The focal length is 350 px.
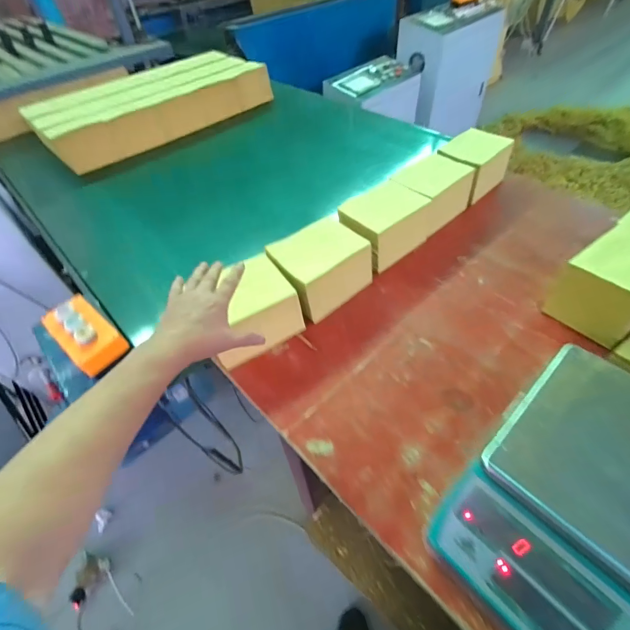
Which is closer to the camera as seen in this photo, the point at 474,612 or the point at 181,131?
the point at 474,612

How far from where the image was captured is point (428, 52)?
183.3 cm

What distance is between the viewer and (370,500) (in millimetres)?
459

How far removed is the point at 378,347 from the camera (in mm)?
612

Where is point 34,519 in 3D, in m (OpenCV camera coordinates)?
(-0.188, 0.137, 0.235)

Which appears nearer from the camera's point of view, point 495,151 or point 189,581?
point 495,151

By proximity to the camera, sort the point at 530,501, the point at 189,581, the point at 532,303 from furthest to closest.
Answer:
the point at 189,581 → the point at 532,303 → the point at 530,501

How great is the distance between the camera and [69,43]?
5.517 feet

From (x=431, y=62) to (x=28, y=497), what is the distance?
2.310 meters

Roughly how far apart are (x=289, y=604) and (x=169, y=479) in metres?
0.571

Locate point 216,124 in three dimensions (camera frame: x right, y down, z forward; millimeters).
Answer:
(-368, -711, 1304)

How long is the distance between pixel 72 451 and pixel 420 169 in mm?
792

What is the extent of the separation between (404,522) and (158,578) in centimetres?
107.0

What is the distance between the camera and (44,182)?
1.051 m

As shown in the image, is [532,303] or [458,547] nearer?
[458,547]

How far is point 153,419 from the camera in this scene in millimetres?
1143

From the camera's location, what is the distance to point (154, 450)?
50.17 inches

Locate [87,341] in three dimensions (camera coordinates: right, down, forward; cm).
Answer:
(-35.5, 4.2, 54.7)

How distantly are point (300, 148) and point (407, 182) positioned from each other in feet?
2.031

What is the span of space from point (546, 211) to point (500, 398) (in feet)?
2.021

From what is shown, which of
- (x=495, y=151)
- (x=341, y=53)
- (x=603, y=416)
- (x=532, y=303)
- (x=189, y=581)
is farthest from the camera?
(x=341, y=53)

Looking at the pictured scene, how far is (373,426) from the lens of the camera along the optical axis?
526 millimetres

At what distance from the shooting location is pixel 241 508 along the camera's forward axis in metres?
1.258
